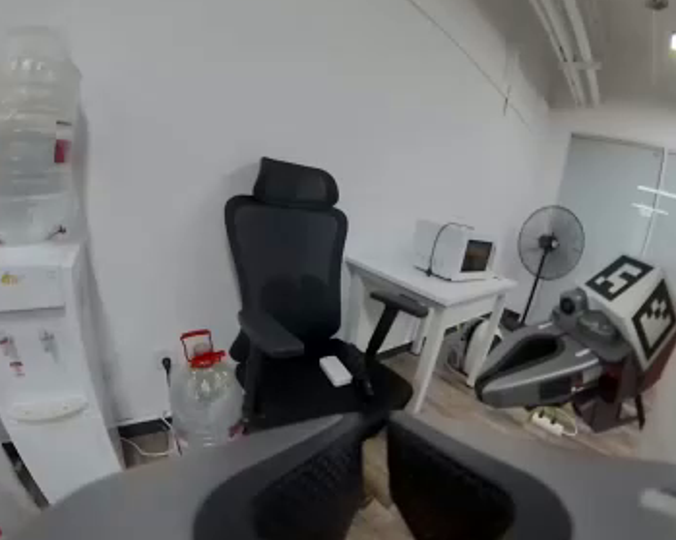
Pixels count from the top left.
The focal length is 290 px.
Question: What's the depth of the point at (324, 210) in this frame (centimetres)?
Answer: The point at (324, 210) is at a depth of 119.4 cm.

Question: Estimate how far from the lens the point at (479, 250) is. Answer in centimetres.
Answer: From the viewpoint of this photo, the point at (479, 250) is 136.3 cm away.

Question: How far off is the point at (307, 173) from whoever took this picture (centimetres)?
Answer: The distance from the camera to the point at (307, 173) is 112.0 cm.

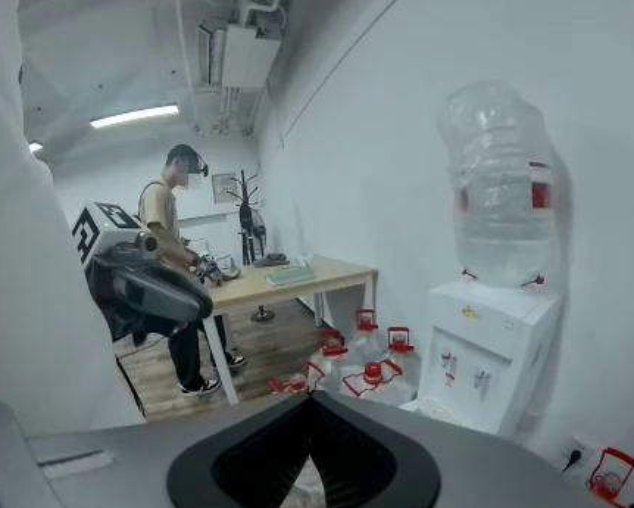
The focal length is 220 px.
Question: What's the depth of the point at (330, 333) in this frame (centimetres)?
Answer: The point at (330, 333) is at a depth of 104.8 cm.

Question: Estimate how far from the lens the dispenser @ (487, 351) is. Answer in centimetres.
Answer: From the viewpoint of this photo, the dispenser @ (487, 351) is 42.0 cm away.

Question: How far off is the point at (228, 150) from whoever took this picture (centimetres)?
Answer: The distance from the camera to the point at (228, 150) is 399.7 cm.

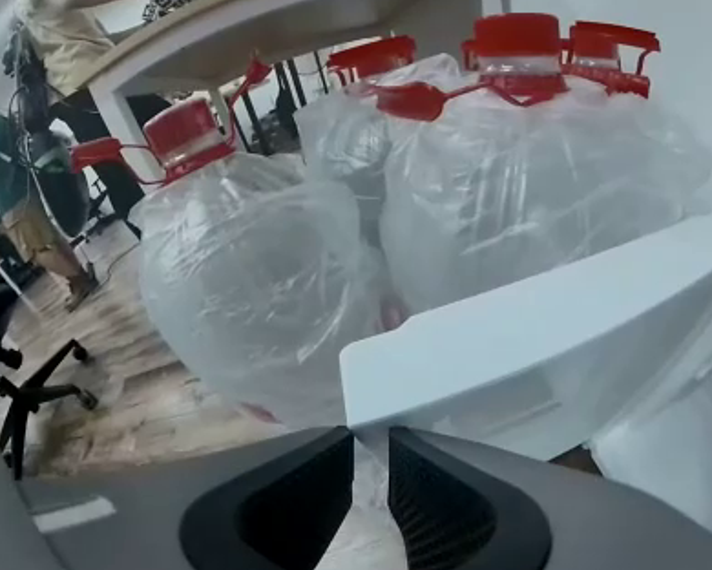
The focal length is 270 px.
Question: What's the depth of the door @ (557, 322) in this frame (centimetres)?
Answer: The door @ (557, 322) is at a depth of 9.8 cm.

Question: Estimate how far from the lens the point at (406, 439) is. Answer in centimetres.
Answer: From the viewpoint of this photo, the point at (406, 439) is 9.0 cm away.

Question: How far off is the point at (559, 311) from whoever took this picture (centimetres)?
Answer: The distance from the camera to the point at (559, 311) is 10.0 cm.

